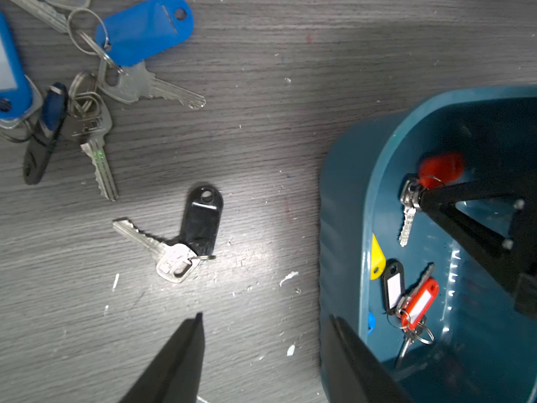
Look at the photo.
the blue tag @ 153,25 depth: 125 mm
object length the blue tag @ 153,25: 43 mm
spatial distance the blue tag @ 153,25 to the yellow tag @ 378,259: 208 mm
